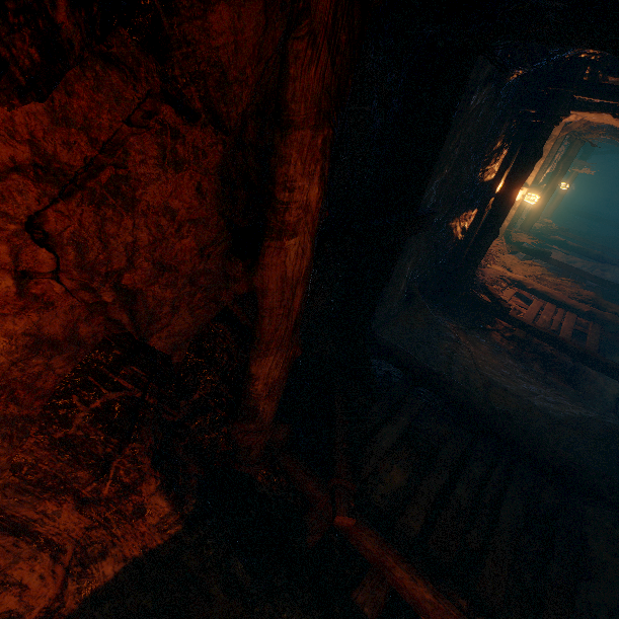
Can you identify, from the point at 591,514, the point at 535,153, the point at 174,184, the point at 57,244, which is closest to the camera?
the point at 57,244

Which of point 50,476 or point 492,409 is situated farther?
point 492,409

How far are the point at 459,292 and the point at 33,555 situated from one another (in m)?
7.81

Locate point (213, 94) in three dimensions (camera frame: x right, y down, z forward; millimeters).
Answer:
(-537, -1196, 1816)

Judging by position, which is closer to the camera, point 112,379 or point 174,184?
point 174,184

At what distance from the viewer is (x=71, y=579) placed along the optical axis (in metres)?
2.48

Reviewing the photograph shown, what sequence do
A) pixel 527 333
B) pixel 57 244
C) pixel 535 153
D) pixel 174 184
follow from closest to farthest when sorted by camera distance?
pixel 57 244, pixel 174 184, pixel 535 153, pixel 527 333

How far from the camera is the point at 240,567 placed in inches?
107

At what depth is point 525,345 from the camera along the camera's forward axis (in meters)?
7.41

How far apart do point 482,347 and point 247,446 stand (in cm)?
558

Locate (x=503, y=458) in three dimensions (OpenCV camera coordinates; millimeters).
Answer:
(2516, 1942, 4207)

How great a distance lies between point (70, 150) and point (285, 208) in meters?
1.08

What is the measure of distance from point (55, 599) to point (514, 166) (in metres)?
8.37

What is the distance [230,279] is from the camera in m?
2.27

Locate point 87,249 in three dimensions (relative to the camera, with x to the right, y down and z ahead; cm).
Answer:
(-130, -35, 190)

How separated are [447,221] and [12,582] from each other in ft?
25.5

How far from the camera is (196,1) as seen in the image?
152cm

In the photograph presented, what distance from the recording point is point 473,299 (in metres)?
7.61

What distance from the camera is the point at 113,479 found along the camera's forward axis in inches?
98.4

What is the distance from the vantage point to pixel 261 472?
328 centimetres

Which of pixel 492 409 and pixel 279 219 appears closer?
pixel 279 219

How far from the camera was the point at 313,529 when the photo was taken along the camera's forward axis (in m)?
3.05

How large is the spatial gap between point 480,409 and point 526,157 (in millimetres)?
4665
